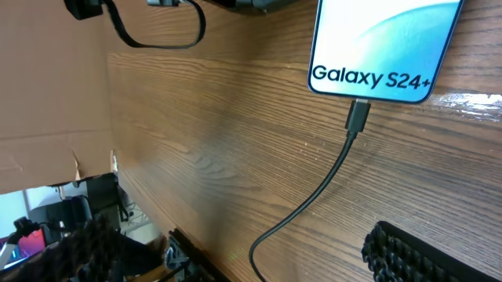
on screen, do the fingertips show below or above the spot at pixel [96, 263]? above
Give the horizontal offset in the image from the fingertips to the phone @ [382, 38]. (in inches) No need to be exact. right 3 inches
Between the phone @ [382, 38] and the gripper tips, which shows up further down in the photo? the gripper tips
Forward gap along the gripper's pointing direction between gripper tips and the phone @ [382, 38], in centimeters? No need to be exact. 9 centimeters
